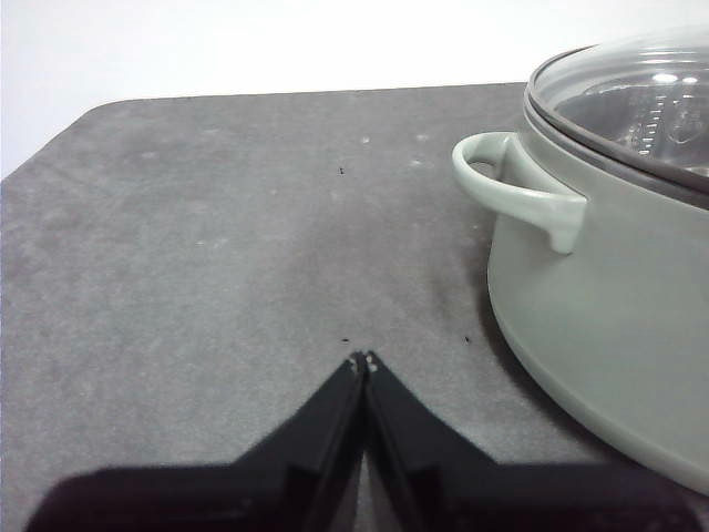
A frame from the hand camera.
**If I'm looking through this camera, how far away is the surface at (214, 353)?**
around 29.7 cm

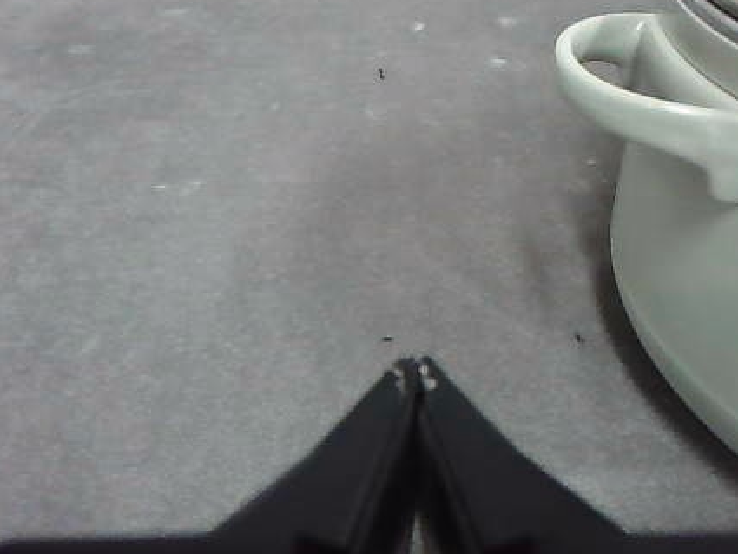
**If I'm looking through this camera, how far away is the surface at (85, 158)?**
around 42.9 cm

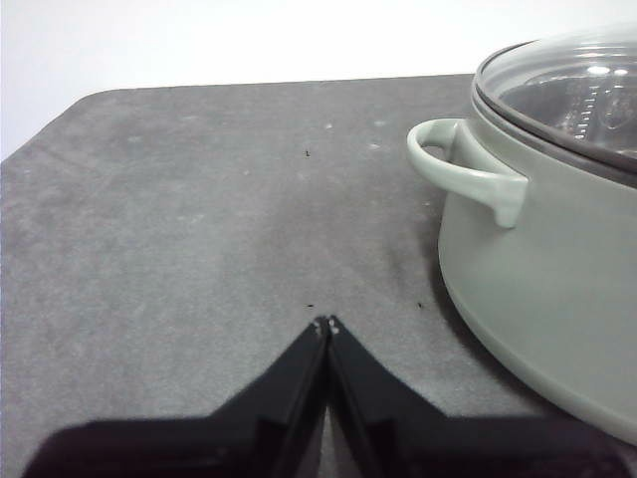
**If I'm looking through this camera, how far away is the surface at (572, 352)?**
around 19.2 cm

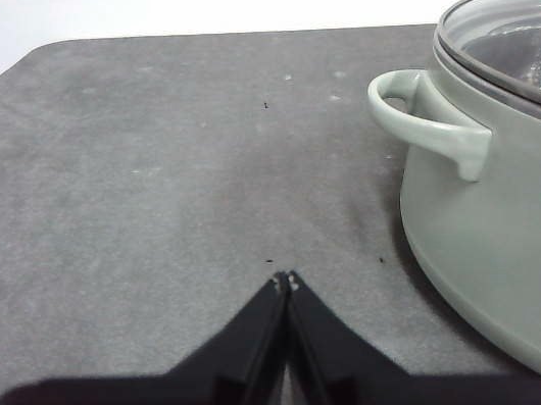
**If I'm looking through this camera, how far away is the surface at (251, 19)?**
around 71.6 cm

